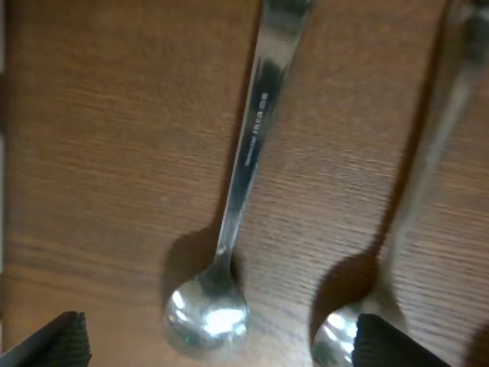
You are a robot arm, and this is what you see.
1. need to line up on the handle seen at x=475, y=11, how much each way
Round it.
right 0.10 m and up 0.07 m
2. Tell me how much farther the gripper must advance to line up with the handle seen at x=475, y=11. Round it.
0.10 m
